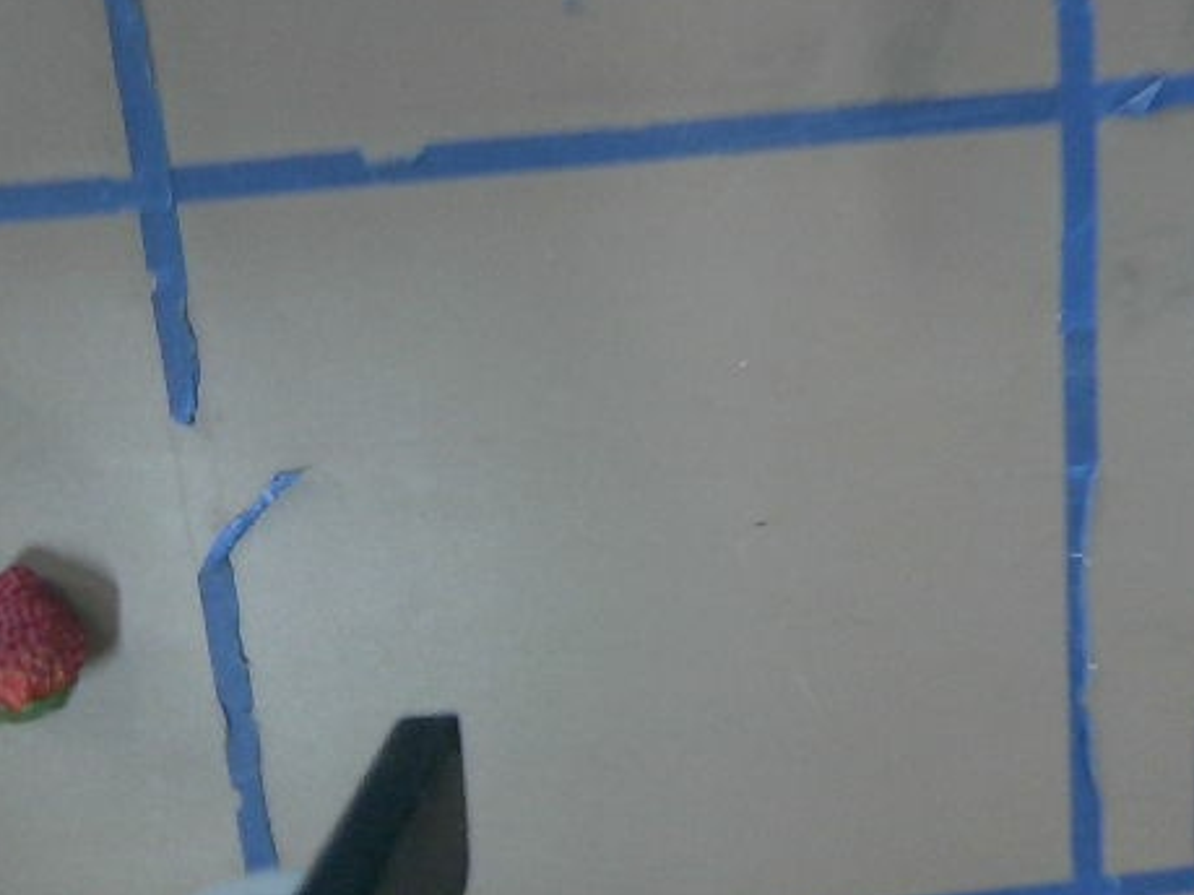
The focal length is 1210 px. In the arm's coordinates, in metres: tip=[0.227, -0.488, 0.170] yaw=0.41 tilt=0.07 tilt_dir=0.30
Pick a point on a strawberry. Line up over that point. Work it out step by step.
Strawberry: pixel (19, 649)
Going straight down, the gripper lands at: (739, 440)
Gap right in the picture ≈ -0.187 m
Gap up in the picture ≈ -0.043 m
Picture right, in the arm's axes = (cos(yaw), sin(yaw)) = (cos(0.41), sin(0.41)) = (0.917, 0.399)
Picture up, in the arm's axes = (-sin(yaw), cos(yaw)) = (-0.399, 0.917)
Move = gap right × picture right + gap up × picture up = -0.187 × (0.917, 0.399) + (-0.043) × (-0.399, 0.917) = (-0.154, -0.114) m
Target = tip + move = (0.227, -0.488) + (-0.154, -0.114) = (0.073, -0.602) m
Length of the move = √((-0.154)² + (-0.114)²) = 0.192 m
Lined up already (within 0.02 m)? 0.192 ≥ 0.02, so no
